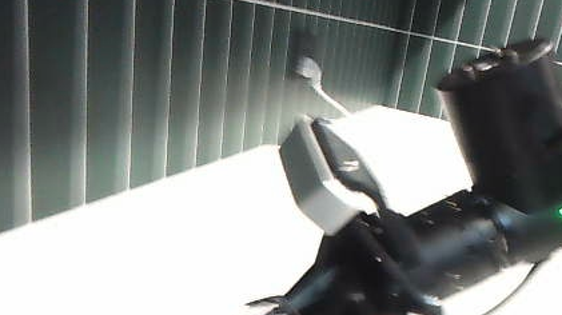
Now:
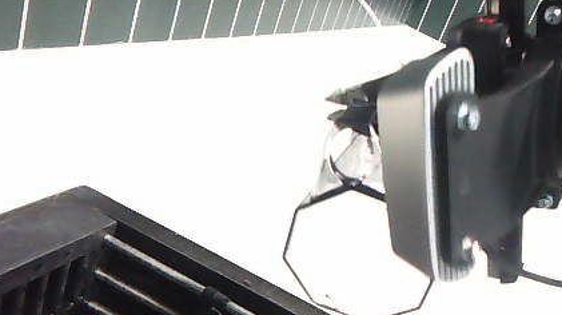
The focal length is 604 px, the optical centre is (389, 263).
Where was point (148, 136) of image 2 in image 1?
[156, 276]
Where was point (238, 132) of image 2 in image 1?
[238, 251]
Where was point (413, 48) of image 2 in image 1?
[393, 126]
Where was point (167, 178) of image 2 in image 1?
[178, 312]
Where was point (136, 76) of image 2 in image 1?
[138, 222]
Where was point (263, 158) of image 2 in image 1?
[265, 270]
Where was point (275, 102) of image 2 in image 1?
[270, 211]
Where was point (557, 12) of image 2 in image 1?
moved
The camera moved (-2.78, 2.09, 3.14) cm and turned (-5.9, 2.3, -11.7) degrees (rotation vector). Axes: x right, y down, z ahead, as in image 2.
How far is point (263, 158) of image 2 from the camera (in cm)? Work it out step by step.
Match in image 1: (265, 270)
Lens distortion: small
With the camera's turn undone = (265, 270) rotated by (5.9, -2.3, 11.7) degrees = (246, 180)
Disparity in y = 180 - 158 = 22 px
Pixels from centre = 180 - 263 = -83 px
Depth = (focal length × move down - pixels from centre × move ahead) / disparity = (604 × 2.09 - (-83) × 3.14) / 22 = (1262.36 - (-260.62)) / 22 = 1522.98 / 22 = 69.2 cm
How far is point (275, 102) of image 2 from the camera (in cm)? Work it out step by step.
Match in image 1: (270, 211)
Lens distortion: small
With the camera's turn undone = (270, 211) rotated by (5.9, -2.3, 11.7) degrees = (262, 121)
Disparity in y = 121 - 102 = 19 px
Pixels from centre = 121 - 263 = -142 px
Depth = (focal length × move down - pixels from centre × move ahead) / disparity = (604 × 2.09 - (-142) × 3.14) / 19 = (1262.36 - (-445.88)) / 19 = 1708.24 / 19 = 89.9 cm
